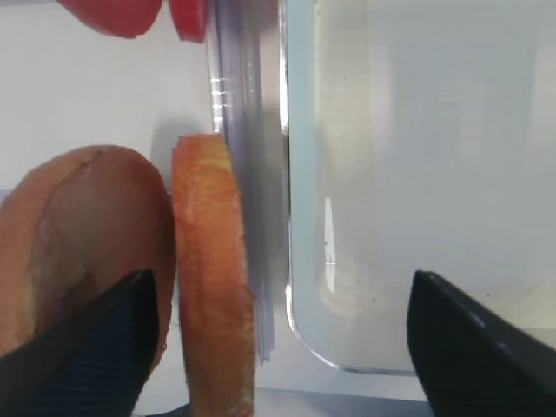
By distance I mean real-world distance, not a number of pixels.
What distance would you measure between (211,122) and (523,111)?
0.12 m

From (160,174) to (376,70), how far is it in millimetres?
96

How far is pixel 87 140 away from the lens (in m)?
0.19

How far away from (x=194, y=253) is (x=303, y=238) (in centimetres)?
10.0

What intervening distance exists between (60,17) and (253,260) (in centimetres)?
13.4

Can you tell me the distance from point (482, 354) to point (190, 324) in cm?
6.0

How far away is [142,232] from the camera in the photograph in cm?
15.6

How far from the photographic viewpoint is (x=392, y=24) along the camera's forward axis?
0.531 ft

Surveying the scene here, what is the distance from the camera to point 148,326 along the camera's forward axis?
0.379 feet

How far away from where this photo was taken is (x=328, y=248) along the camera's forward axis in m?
0.19

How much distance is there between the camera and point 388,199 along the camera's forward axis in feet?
0.59

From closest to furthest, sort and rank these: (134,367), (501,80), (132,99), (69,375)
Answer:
(69,375) < (134,367) < (501,80) < (132,99)

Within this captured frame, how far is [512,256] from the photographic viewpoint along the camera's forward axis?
18.0cm

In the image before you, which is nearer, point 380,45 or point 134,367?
point 134,367

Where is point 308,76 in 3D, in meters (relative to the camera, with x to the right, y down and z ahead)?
(0.012, -0.045, 0.171)

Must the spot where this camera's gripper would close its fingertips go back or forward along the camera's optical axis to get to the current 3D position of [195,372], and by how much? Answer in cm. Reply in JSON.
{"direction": "back", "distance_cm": 2.1}

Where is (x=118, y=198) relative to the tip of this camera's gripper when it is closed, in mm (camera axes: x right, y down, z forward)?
(-54, -25, 21)

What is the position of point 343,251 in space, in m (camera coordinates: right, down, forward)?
(0.029, 0.028, 0.192)

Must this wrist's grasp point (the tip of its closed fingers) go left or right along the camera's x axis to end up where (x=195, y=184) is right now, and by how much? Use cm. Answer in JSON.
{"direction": "left", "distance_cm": 2.2}

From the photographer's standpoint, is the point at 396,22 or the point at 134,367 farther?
the point at 396,22

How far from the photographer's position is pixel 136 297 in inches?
4.16

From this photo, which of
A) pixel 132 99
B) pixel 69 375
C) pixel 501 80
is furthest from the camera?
pixel 132 99

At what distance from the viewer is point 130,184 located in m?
0.15

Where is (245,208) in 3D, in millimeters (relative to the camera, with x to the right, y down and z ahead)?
(-15, 9, 192)

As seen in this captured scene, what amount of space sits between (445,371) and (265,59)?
0.13m

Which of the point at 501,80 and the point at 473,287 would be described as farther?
the point at 473,287

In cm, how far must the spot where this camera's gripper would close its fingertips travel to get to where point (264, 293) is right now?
8.6
